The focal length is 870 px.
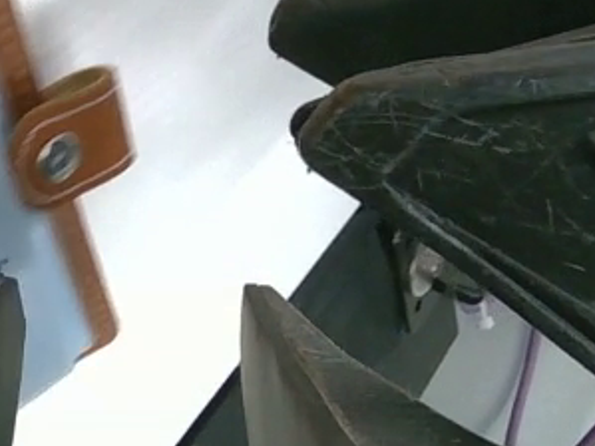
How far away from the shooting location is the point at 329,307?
13.31 inches

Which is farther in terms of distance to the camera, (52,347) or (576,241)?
(52,347)

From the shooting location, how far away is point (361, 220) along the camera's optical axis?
0.340 m

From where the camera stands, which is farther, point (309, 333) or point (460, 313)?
point (460, 313)

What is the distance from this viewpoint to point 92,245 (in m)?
0.198

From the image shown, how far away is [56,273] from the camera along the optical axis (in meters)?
0.189

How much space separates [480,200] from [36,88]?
97mm

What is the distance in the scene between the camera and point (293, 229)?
0.989ft

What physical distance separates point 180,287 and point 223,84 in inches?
2.39

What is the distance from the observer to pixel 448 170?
0.117 meters

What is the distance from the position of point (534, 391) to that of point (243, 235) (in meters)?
0.379

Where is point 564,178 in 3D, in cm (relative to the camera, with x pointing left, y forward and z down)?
(-3.4, 11.9, -0.6)

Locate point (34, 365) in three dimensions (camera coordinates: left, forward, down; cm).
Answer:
(6.0, 19.0, 3.2)

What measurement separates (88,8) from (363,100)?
10.7cm

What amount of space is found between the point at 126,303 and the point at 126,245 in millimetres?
17

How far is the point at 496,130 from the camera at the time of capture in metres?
0.113

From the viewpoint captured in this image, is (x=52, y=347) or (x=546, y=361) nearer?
(x=52, y=347)

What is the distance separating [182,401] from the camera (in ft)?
0.893

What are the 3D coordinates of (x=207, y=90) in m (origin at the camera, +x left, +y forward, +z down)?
(0.026, 0.240, -0.037)

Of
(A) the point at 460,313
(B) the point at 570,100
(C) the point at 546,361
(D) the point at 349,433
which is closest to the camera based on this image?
(D) the point at 349,433

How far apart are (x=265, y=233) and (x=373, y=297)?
9.5 cm

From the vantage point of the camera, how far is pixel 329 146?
0.114 metres

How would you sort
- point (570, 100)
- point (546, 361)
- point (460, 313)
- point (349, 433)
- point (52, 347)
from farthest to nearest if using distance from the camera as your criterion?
point (546, 361), point (460, 313), point (52, 347), point (570, 100), point (349, 433)
